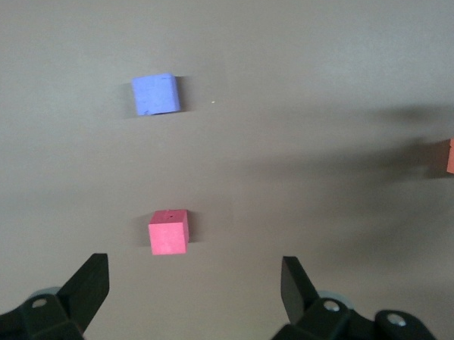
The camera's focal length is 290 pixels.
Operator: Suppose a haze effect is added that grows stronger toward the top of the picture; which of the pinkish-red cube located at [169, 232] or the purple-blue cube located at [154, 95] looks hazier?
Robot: the purple-blue cube
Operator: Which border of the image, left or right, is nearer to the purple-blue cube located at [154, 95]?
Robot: left
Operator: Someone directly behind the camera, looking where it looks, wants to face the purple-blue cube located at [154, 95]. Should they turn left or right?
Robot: left
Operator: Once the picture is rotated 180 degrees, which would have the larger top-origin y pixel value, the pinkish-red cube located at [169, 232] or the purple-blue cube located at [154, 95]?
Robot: the purple-blue cube
